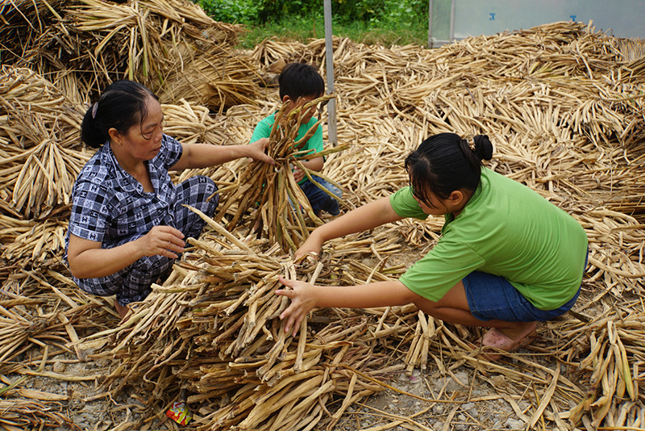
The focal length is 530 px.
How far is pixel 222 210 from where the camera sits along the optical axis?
2744 millimetres

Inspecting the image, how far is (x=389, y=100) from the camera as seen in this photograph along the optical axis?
470 cm

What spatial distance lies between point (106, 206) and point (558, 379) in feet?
6.32

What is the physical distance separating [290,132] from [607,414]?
1702mm

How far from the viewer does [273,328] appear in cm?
181

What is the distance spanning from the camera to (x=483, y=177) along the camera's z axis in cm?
195

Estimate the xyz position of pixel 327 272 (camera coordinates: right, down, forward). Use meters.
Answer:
(0.02, 0.22, 2.09)

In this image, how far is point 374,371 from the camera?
6.56 feet

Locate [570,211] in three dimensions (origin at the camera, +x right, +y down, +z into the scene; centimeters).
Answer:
(147, -3, 313)

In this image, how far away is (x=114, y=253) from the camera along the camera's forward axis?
6.86 ft

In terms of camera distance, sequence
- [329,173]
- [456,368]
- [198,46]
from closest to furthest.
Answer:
[456,368] → [329,173] → [198,46]

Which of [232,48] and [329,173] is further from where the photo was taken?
[232,48]

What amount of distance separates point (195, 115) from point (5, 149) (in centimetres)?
125

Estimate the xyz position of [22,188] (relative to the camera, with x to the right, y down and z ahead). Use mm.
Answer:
(-1732, -156, 3059)

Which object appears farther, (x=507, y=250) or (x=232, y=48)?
(x=232, y=48)

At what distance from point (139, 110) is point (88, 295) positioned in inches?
41.6

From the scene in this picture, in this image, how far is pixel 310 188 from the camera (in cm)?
309

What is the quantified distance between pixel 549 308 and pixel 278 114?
1.45m

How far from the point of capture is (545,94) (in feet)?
14.7

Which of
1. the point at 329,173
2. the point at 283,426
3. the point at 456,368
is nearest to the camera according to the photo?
the point at 283,426

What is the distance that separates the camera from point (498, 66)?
5082 mm

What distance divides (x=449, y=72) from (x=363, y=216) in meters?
3.26
